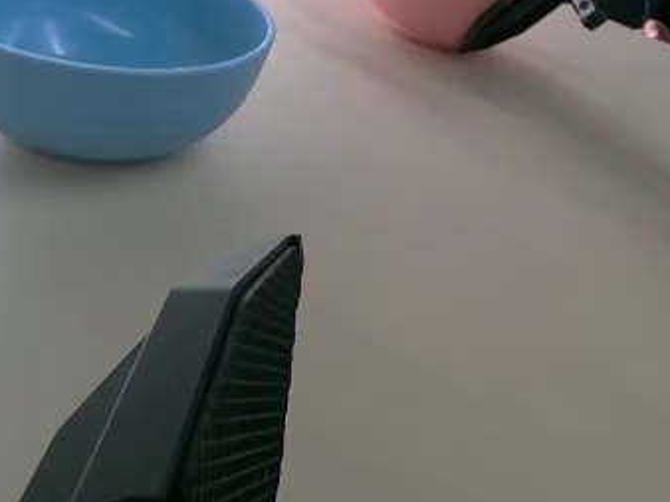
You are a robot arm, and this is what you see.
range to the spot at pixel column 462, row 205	339 mm
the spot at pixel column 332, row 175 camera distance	337 mm
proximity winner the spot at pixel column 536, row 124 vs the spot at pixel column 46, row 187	the spot at pixel column 46, row 187
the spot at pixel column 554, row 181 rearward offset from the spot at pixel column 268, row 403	288 mm
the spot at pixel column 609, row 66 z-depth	543 mm
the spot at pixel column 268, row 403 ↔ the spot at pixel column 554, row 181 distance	314 mm
